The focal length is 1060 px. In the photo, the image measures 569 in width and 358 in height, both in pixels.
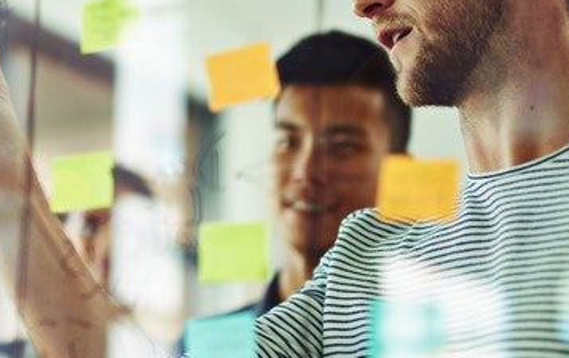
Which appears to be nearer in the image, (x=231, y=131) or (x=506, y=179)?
(x=506, y=179)

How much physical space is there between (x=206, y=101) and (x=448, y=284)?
360 mm

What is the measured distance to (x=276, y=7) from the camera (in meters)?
1.17

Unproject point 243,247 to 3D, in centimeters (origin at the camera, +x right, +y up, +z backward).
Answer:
(-5, -7, -115)

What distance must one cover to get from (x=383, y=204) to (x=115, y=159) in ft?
1.07

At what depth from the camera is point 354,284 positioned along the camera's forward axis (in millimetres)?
1045

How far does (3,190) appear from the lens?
47.0 inches

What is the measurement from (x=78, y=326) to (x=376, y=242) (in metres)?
0.32

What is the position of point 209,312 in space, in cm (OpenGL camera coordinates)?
(-8, -14, -114)

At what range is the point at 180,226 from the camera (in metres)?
1.18

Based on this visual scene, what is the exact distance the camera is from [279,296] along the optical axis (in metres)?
1.13

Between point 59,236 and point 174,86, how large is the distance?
0.22 meters

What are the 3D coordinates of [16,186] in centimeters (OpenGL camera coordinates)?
(-31, -1, -119)

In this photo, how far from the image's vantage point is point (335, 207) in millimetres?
1147

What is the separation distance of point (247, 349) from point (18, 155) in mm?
369

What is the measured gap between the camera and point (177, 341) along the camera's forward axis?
3.73 ft

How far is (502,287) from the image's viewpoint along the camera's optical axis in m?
0.94

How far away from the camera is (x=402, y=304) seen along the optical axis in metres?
1.02

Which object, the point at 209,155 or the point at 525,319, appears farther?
the point at 209,155

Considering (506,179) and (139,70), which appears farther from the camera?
(139,70)

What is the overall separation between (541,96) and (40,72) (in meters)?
0.59
